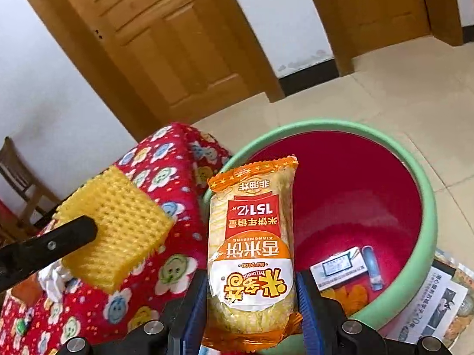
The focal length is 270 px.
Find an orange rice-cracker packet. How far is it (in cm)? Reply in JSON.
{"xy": [253, 303], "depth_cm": 10.1}
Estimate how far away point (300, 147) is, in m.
0.31
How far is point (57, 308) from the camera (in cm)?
24.9
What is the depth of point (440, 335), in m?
0.29
